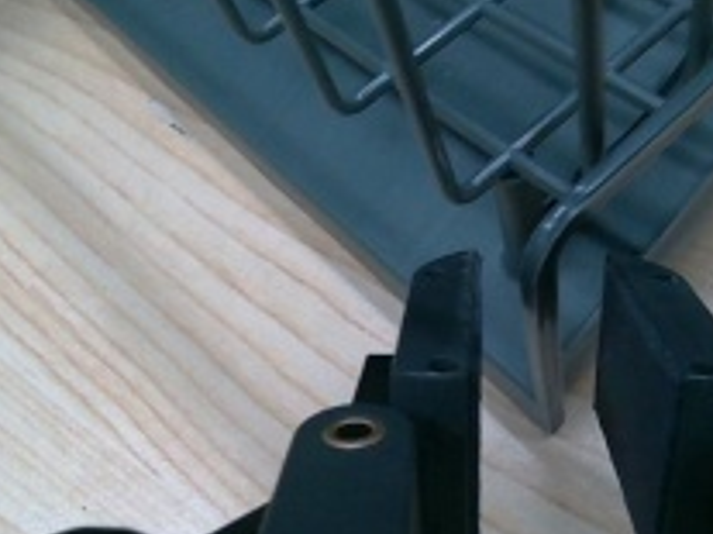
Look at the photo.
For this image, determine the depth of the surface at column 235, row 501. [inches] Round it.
Roughly 6 inches.

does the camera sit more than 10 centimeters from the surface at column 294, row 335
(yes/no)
yes

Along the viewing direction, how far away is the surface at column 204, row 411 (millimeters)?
156 millimeters from the camera.

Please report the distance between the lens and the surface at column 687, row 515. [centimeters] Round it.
7 centimeters from the camera.

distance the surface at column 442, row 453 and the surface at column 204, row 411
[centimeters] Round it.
Around 9 centimeters.

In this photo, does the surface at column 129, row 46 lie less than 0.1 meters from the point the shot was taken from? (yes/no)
no

